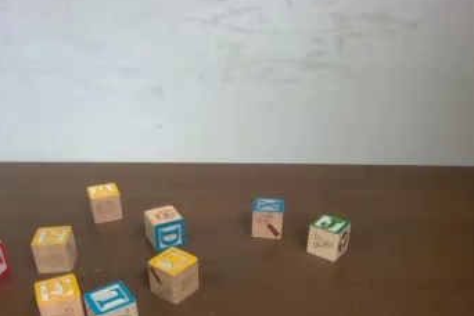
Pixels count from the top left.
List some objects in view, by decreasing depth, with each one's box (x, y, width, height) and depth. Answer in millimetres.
- wooden alphabet block: [87, 183, 35, 40], 471 mm
- wooden alphabet block: [252, 198, 32, 40], 448 mm
- wooden alphabet block: [144, 205, 43, 47], 426 mm
- wooden alphabet block: [308, 215, 43, 47], 420 mm
- wooden alphabet block: [32, 226, 46, 47], 394 mm
- wooden alphabet block: [148, 248, 52, 56], 353 mm

